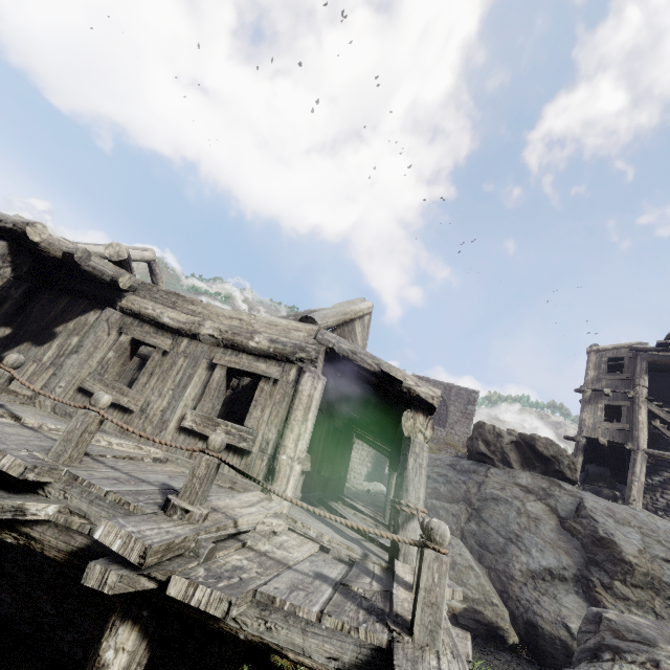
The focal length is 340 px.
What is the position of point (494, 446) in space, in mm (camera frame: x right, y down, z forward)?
(7439, 5195, 15609)

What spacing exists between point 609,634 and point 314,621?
6.95 m

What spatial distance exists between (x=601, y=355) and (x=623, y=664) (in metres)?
17.7

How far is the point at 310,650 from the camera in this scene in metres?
2.36

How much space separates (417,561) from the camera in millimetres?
3506

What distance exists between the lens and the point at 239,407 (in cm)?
841

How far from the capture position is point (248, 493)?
4730mm

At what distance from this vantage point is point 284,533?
458 centimetres

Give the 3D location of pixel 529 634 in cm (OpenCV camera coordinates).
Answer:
(567, 876, 978)

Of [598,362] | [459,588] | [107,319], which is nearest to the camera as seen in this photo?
[459,588]

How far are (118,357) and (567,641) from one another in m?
13.5

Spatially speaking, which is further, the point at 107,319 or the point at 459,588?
the point at 107,319

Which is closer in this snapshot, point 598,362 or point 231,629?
point 231,629

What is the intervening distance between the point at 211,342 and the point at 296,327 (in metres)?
1.68

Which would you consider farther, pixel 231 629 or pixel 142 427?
pixel 142 427

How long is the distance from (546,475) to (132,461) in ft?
52.3

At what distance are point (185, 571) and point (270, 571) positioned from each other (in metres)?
0.90

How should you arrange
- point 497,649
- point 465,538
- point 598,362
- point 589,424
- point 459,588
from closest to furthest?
point 459,588
point 497,649
point 465,538
point 589,424
point 598,362

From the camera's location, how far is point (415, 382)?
5.66m

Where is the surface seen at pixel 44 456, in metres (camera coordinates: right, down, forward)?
(-2.92, 1.23, 3.37)

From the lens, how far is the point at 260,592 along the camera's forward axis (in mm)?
2553

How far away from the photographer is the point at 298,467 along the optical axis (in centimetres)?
523

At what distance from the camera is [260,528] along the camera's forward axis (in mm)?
4121
